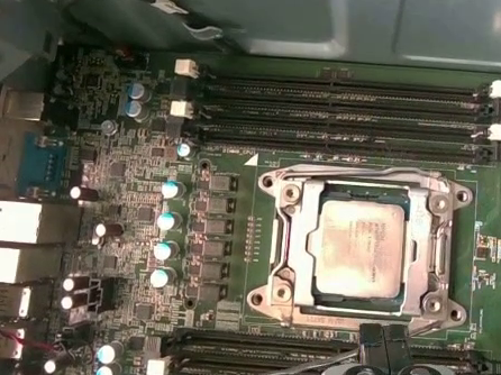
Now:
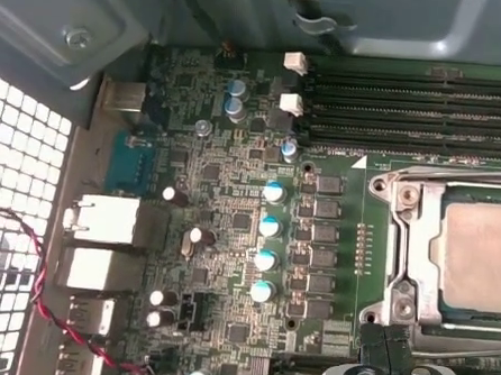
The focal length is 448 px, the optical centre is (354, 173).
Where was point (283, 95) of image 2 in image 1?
[173, 103]
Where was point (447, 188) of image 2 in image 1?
[327, 185]
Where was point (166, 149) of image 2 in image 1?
[77, 148]
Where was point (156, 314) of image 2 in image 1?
[69, 298]
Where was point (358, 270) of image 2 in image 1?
[248, 257]
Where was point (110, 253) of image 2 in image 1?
[18, 251]
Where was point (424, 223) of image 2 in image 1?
[303, 218]
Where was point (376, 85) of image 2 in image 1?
[268, 86]
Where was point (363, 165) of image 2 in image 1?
[254, 163]
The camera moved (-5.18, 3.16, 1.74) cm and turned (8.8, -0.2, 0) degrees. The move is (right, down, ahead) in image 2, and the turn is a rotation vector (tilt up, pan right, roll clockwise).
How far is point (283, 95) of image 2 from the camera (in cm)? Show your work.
Match in image 1: (173, 103)
Lens distortion: small
Without the rotation = (173, 103) rotated by (-8.8, 0.2, 0) degrees = (177, 172)
Parallax in x = 177 - 283 = -106 px
Pixels from centre = 177 - 354 = -177 px
Depth = (focal length · move right - pixels from centre · move ahead) / parallax = (448 · (-5.18) - (-177) · 1.74) / (-106) = (-2320.64 - (-307.98)) / (-106) = -2012.66 / (-106) = 19.0 cm
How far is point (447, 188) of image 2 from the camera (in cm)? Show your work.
Match in image 1: (327, 185)
Lens distortion: small
Without the rotation = (327, 185) rotated by (-8.8, 0.2, 0) degrees = (328, 255)
Parallax in x = 328 - 447 = -119 px
Pixels from centre = 328 - 354 = -26 px
Depth = (focal length · move right - pixels from centre · move ahead) / parallax = (448 · (-5.18) - (-26) · 1.74) / (-119) = (-2320.64 - (-45.24)) / (-119) = -2275.4 / (-119) = 19.1 cm
